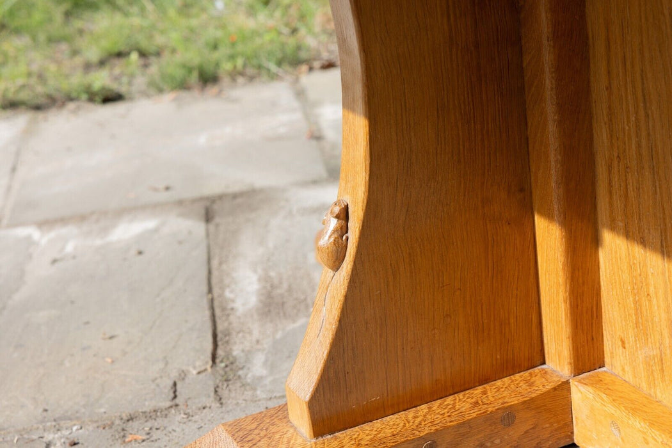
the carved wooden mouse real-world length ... 6 cm.
